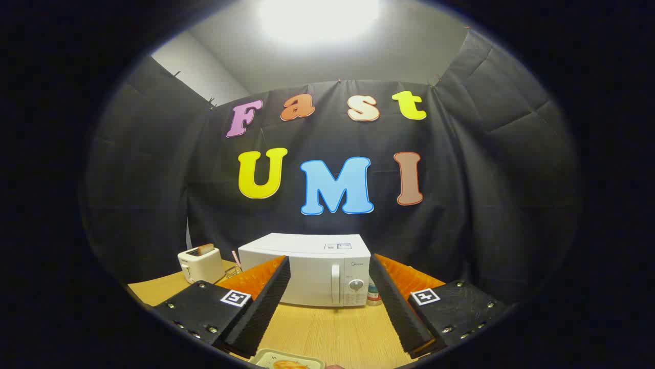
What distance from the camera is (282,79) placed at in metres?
1.750

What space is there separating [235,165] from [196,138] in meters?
0.514

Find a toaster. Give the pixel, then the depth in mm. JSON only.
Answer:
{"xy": [200, 264], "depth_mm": 430}

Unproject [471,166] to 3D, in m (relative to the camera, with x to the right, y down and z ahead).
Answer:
(0.720, -0.146, 0.634)

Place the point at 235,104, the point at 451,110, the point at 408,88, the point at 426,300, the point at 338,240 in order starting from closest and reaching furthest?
the point at 426,300, the point at 338,240, the point at 451,110, the point at 408,88, the point at 235,104

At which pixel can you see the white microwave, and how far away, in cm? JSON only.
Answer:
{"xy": [307, 269], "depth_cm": 41.2}

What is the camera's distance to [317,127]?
0.853 metres

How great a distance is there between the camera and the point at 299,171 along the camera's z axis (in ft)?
2.721

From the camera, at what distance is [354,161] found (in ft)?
2.625

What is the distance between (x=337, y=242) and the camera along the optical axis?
559 mm

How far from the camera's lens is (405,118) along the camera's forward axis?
0.802 m

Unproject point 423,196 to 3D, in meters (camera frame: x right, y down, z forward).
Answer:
(0.453, 0.029, 0.746)

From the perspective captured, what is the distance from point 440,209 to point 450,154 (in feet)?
1.110

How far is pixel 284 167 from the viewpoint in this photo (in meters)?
0.842

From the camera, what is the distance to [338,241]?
1.881 ft

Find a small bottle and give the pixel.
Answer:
(374, 294)

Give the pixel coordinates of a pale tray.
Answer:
[271, 359]

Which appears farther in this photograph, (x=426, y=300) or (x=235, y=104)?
(x=235, y=104)

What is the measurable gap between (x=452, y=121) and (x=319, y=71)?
179.7 cm

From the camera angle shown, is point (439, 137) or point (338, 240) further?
point (439, 137)

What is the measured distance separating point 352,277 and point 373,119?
856 mm
